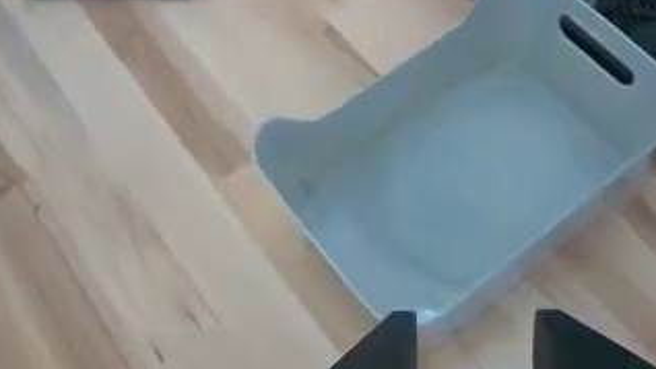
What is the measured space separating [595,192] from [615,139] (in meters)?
0.101

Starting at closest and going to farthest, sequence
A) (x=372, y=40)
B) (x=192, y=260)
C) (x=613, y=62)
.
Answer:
(x=613, y=62)
(x=192, y=260)
(x=372, y=40)

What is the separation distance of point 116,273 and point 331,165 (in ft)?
0.476

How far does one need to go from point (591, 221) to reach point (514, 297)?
6.7cm

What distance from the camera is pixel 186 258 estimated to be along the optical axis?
0.417m

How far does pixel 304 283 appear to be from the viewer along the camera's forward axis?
395 mm

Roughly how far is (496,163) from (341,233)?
10.5cm

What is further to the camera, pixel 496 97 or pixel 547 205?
pixel 496 97

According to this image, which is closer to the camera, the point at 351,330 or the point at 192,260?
the point at 351,330

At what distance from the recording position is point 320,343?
0.377 m

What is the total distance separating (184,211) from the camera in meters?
0.432

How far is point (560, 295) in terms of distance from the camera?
1.198ft

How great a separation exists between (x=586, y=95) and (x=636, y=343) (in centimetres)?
15.0

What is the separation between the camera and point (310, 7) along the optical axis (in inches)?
19.42

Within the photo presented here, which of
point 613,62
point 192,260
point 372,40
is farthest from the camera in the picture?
point 372,40

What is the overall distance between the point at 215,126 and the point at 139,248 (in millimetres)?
94

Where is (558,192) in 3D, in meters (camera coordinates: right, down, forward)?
(0.140, 0.005, 0.394)

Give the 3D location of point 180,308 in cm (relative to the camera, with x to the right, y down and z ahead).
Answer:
(-8.5, 7.3, 40.2)

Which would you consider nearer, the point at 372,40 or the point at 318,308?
the point at 318,308

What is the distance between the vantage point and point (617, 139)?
391 mm

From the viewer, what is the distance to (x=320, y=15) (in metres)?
0.489

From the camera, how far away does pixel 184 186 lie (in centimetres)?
44.1

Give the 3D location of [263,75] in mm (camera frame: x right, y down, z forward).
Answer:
(-43, -74, 472)
